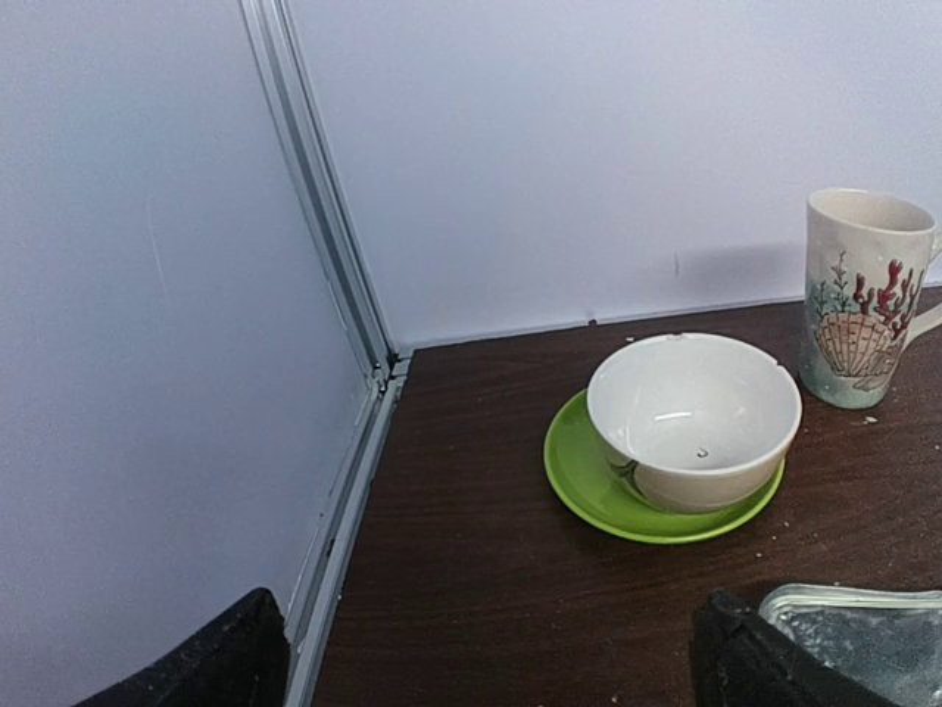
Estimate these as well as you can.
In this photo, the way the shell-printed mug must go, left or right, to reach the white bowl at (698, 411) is left.
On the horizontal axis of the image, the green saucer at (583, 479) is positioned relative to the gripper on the right.
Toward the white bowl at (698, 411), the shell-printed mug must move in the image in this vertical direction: down.
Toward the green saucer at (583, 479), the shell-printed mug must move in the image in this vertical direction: down.
